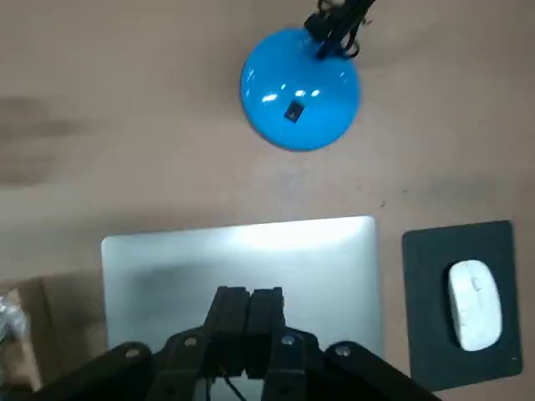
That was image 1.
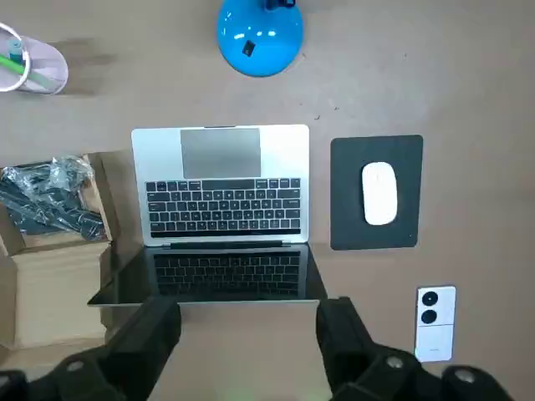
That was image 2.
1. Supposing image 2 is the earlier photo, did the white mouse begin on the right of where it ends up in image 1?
no
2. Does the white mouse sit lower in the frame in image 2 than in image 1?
no
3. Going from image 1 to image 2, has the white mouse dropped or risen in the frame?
risen
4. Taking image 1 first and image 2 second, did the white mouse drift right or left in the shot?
left
